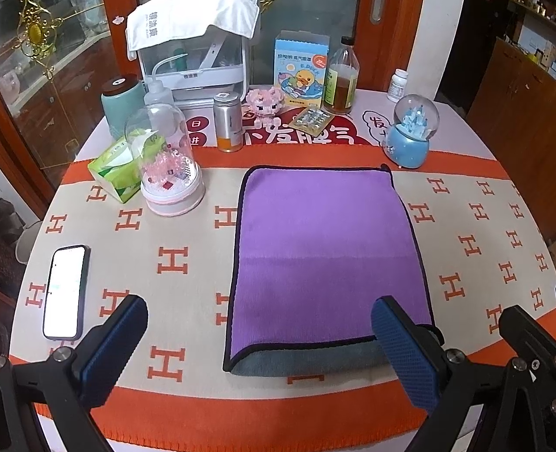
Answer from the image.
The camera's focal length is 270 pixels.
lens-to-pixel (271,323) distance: 32.3 cm.
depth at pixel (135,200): 42.7 cm.
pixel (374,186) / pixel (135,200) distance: 43.1 cm.
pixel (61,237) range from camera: 36.9 cm.
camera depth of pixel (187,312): 32.6 cm.
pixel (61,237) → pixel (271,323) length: 39.9 cm.
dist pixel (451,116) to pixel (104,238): 102.3 cm.
